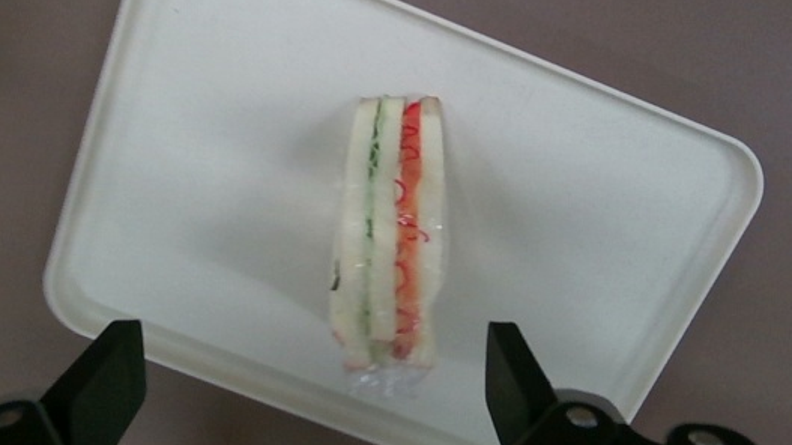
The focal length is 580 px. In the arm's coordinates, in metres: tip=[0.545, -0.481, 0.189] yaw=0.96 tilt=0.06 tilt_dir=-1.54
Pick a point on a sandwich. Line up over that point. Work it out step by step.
Sandwich: at (394, 226)
Where the gripper would land: (348, 197)
Gap right in the picture ≈ 0.022 m
Gap up in the picture ≈ -0.011 m
Picture right, in the arm's axes = (cos(yaw), sin(yaw)) = (cos(0.96), sin(0.96)) = (0.574, 0.819)
Picture up, in the arm's axes = (-sin(yaw), cos(yaw)) = (-0.819, 0.574)
Move = gap right × picture right + gap up × picture up = 0.022 × (0.574, 0.819) + (-0.011) × (-0.819, 0.574) = (0.022, 0.012) m
Goal = tip + move = (0.545, -0.481) + (0.022, 0.012) = (0.567, -0.469) m
Distance to move = √(0.022² + 0.012²) = 0.025 m
Lined up before the move (within 0.02 m)? 0.025 ≥ 0.02, so no
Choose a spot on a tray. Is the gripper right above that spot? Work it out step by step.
Tray: at (209, 121)
Where the gripper would land: (348, 197)
Gap right in the picture ≈ -0.085 m
Gap up in the picture ≈ 0.029 m
Picture right, in the arm's axes = (cos(yaw), sin(yaw)) = (cos(0.96), sin(0.96)) = (0.574, 0.819)
Picture up, in the arm's axes = (-sin(yaw), cos(yaw)) = (-0.819, 0.574)
Move = gap right × picture right + gap up × picture up = -0.085 × (0.574, 0.819) + 0.029 × (-0.819, 0.574) = (-0.073, -0.053) m
Goal = tip + move = (0.545, -0.481) + (-0.073, -0.053) = (0.472, -0.534) m
Distance to move = √((-0.073)² + (-0.053)²) = 0.090 m
Lined up (within 0.02 m)? 0.090 ≥ 0.02, so no
